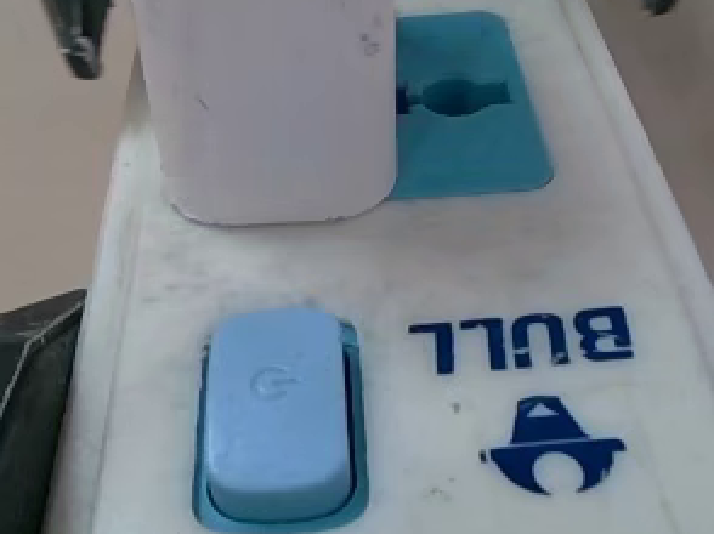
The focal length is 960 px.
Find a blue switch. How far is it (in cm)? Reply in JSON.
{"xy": [273, 406], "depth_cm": 7.3}
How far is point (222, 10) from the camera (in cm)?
7.9
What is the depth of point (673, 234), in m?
0.088
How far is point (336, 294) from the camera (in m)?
0.085
